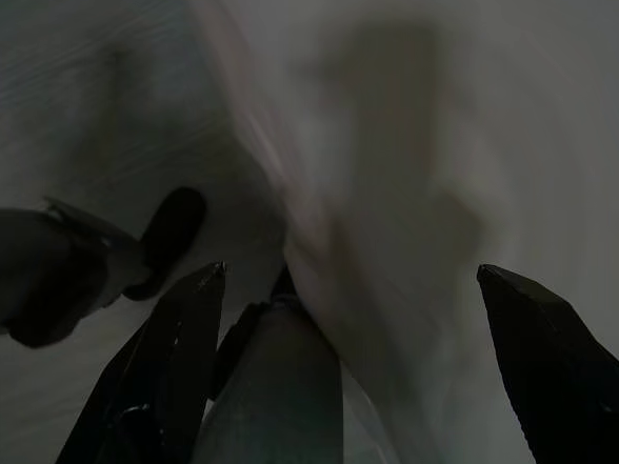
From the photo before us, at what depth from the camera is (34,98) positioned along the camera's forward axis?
61.4 cm

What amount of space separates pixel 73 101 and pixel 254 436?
0.61 meters

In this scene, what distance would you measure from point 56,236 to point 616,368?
1.134 ft

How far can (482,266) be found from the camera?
112mm

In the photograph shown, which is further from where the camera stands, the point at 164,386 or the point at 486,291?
the point at 486,291

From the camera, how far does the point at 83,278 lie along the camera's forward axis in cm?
33.3

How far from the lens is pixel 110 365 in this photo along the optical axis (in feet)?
0.26

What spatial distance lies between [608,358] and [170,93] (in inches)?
24.10

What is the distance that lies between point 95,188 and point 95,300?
0.31m

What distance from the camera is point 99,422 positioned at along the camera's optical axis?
0.07 meters

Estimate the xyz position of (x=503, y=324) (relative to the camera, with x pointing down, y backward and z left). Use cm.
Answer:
(2.1, -9.7, -4.4)

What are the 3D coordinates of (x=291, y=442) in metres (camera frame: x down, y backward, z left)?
(0.079, -0.162, 0.007)

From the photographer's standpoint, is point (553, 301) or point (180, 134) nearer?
point (553, 301)

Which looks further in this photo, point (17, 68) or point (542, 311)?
point (17, 68)

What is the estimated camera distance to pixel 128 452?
2.64 inches

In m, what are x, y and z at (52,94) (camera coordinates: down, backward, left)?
(-0.197, -0.611, 0.367)

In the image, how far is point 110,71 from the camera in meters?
0.60

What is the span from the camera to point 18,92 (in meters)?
0.62

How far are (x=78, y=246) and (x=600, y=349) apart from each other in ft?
1.15

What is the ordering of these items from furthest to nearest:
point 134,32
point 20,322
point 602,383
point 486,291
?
point 134,32
point 20,322
point 486,291
point 602,383

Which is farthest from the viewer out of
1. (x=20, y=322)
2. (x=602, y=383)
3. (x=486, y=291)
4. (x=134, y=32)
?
(x=134, y=32)

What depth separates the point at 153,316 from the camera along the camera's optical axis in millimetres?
85
